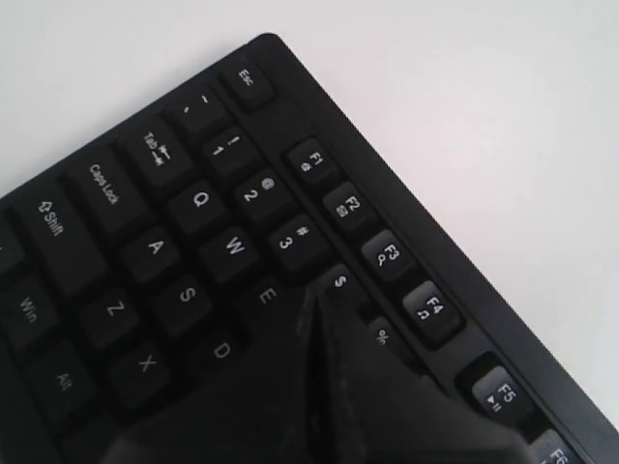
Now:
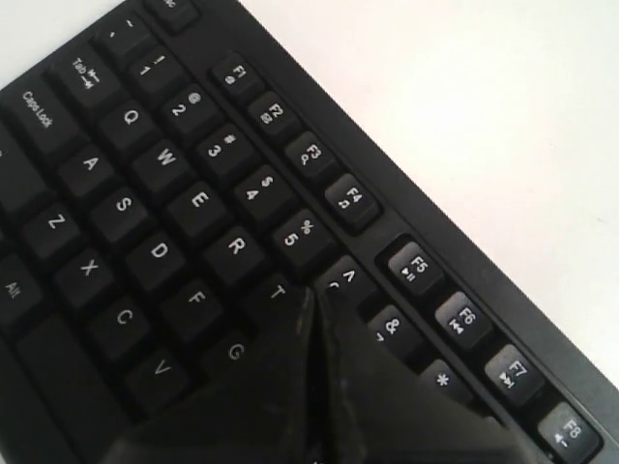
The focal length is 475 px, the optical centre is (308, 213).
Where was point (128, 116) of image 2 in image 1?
[197, 198]
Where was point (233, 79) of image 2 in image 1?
[309, 166]
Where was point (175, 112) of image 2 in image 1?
[247, 197]
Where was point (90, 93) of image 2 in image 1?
[160, 170]
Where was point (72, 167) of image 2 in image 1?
[136, 250]
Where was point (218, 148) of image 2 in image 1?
[290, 240]
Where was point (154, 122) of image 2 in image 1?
[223, 204]
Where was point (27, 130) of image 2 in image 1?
[92, 206]
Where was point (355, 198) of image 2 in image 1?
[436, 309]
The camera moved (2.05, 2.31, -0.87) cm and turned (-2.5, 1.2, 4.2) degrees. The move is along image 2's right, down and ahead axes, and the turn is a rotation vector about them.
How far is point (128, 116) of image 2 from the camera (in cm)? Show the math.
Same point in image 1: (197, 198)
Lens distortion: small
With the camera's turn undone = (197, 198) rotated by (2.5, -1.2, -4.2) degrees = (185, 186)
Parallax in y = 186 - 116 = 70 px
Pixels from centre = 186 - 213 = -27 px
Depth = (focal length * move down - pixels from centre * move ahead) / parallax = (475 * 2.31 - (-27) * (-0.87)) / 70 = (1097.25 - 23.49) / 70 = 1073.76 / 70 = 15.3 cm
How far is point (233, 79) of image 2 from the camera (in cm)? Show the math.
Same point in image 1: (309, 166)
Lens distortion: small
With the camera's turn undone = (309, 166) rotated by (2.5, -1.2, -4.2) degrees = (295, 145)
Parallax in y = 145 - 79 = 66 px
Pixels from centre = 145 - 213 = -68 px
Depth = (focal length * move down - pixels from centre * move ahead) / parallax = (475 * 2.31 - (-68) * (-0.87)) / 66 = (1097.25 - 59.16) / 66 = 1038.09 / 66 = 15.7 cm
